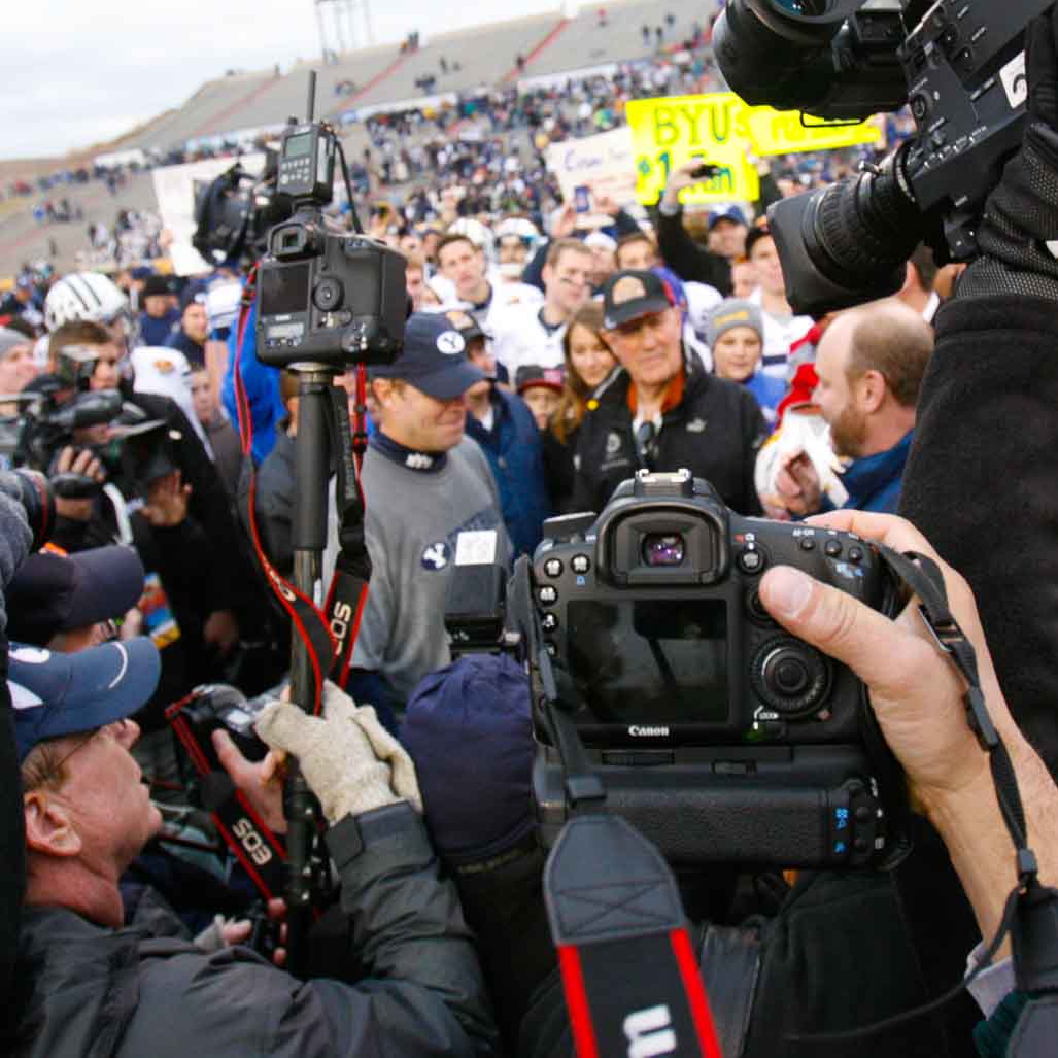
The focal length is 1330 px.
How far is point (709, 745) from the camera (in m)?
0.647
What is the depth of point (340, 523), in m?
1.274
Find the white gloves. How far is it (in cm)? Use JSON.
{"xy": [342, 753], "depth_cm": 101.8}
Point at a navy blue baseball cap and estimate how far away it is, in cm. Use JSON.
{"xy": [29, 697], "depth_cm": 94.0}
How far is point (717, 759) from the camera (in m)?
0.639
